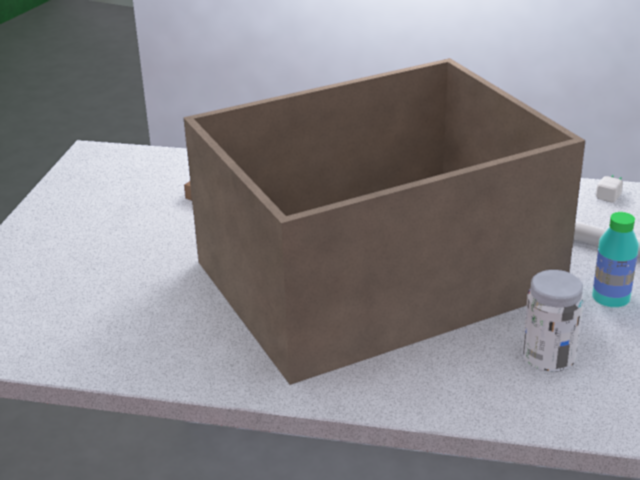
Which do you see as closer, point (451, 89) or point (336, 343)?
point (336, 343)

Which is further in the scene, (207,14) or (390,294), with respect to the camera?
(207,14)

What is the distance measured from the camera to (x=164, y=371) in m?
1.246

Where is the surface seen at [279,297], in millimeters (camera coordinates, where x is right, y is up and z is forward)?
(-45, -64, 1171)

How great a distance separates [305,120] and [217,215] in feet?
0.645

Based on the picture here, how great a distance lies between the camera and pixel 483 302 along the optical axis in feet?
4.271

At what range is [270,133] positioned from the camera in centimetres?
139.1

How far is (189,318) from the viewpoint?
4.383ft

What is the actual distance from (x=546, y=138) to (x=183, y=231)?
53.9 cm

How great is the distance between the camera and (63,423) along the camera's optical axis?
256.8 centimetres

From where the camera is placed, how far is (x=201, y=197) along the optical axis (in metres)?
1.351

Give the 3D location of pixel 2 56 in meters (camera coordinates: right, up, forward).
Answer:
(-1.412, 0.816, 4.654)

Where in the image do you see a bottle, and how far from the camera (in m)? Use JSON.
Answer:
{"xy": [616, 262], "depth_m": 1.298}

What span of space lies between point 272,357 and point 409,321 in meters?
0.170

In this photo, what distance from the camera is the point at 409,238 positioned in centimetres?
119.5

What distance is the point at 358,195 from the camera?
4.949 ft

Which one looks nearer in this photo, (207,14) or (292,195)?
(292,195)

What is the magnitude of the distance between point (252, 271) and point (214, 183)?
0.127m

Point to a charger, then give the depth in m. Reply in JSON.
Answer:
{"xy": [609, 189], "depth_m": 1.549}
